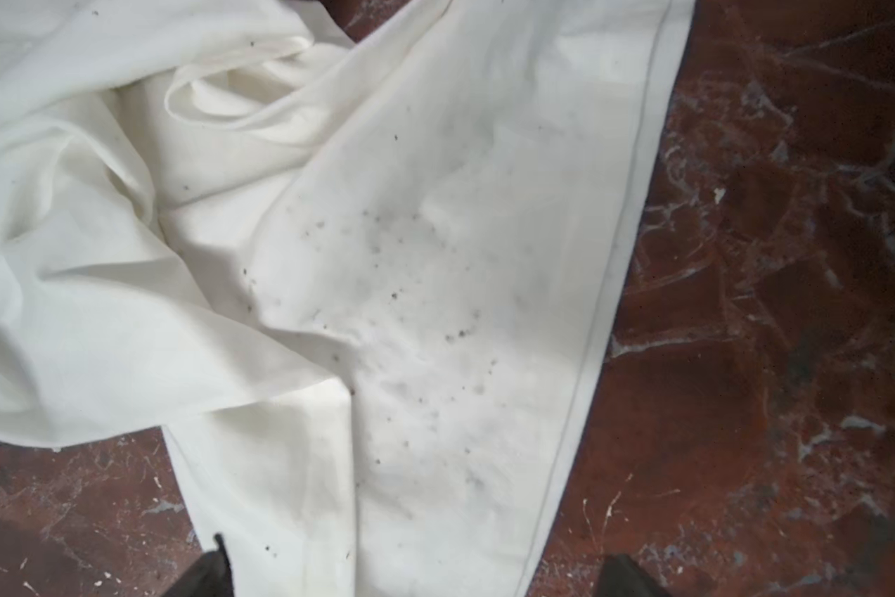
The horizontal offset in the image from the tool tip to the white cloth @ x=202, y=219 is 10 cm left.
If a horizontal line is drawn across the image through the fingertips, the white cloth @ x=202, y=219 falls above it.
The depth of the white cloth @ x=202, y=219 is 24 cm.
